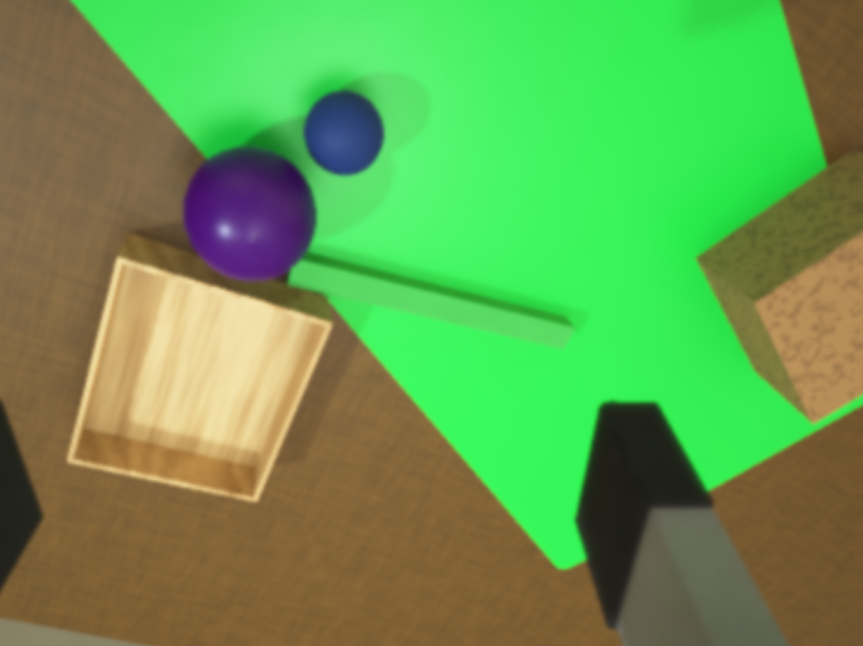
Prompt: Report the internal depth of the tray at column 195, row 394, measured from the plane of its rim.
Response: 26 millimeters

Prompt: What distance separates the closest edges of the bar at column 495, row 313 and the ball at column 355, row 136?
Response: 42 millimeters

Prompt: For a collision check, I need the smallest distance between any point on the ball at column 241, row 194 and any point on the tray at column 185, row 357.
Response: 9 millimeters

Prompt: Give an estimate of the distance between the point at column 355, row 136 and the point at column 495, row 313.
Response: 117 millimeters

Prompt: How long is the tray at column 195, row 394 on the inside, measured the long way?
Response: 107 millimeters

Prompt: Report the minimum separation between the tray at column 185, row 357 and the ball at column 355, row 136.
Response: 61 millimeters

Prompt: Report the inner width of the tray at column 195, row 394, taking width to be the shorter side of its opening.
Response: 90 millimeters

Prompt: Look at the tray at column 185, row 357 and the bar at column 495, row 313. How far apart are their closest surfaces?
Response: 5 millimeters

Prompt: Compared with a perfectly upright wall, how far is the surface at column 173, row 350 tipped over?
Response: 90 deg

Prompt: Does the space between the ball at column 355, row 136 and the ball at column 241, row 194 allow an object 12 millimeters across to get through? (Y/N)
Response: N

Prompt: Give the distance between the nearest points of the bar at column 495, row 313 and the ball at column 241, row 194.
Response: 7 millimeters

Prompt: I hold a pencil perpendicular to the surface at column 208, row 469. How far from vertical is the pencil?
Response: 89 deg

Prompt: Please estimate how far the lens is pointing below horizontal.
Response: 59 deg

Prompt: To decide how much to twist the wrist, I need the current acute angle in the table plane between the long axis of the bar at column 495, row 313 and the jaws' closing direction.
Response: 18 deg

